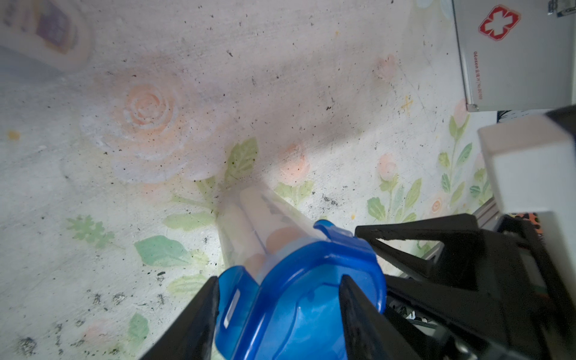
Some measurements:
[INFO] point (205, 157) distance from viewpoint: 8 in.
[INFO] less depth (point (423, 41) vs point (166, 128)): Point (166, 128).
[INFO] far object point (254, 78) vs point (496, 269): Point (254, 78).
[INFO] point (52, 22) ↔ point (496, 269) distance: 13 in.
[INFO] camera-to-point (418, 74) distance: 12 in.
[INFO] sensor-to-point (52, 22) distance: 6 in.
